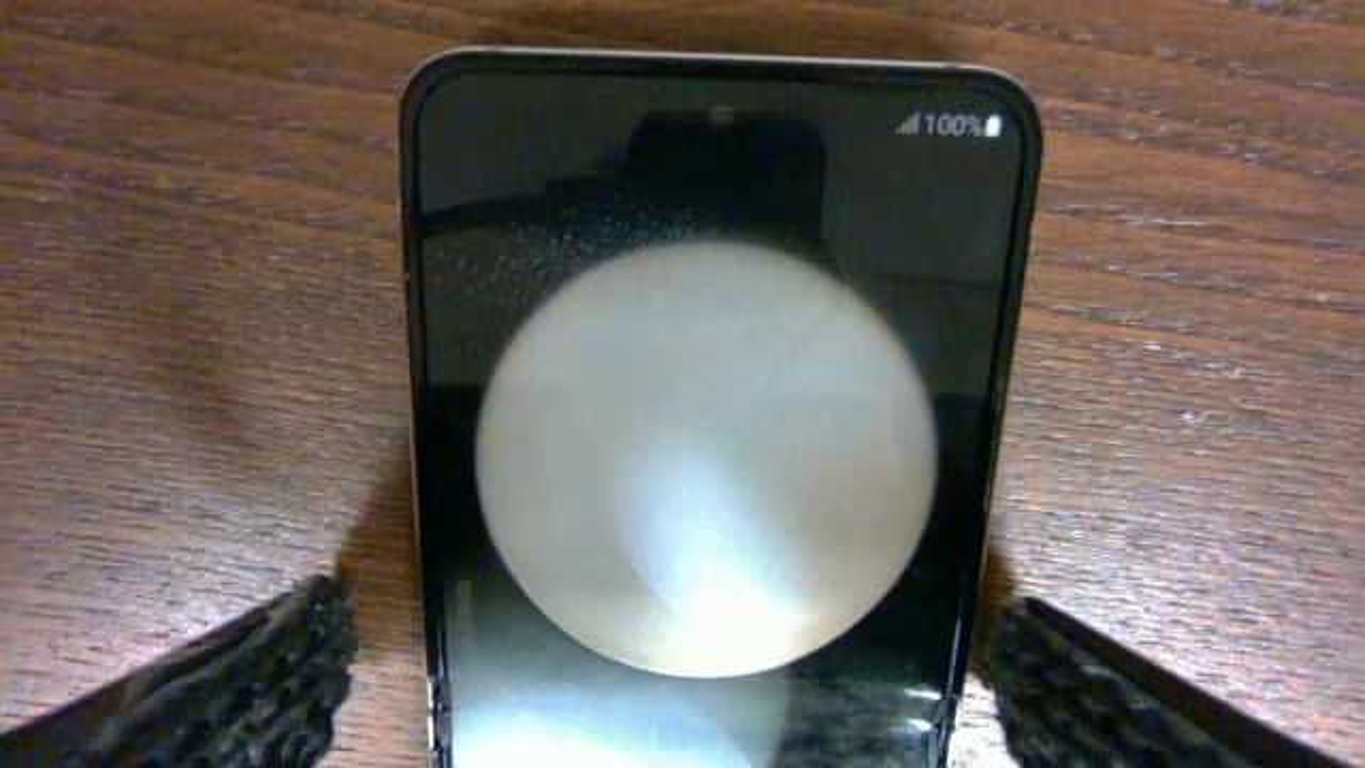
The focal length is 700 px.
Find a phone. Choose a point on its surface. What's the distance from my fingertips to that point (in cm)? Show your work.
Where the fingertips would meet: pixel (676, 630), depth ≈ 9.5 cm
Phone: pixel (689, 214), depth ≈ 8.1 cm
Forward = object depth - fingertip depth = 8.1 - 9.5 = -1.4 cm
Right of the fingertips ≈ 0.2 cm
Down from the fingertips ≈ -5.4 cm
Distance = √(forward² + right² + down²) = √((-1.4)² + 0.2² + (-5.4)²) = 5.6 cm
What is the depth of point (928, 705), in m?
0.095
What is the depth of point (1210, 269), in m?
0.088
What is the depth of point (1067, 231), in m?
0.087
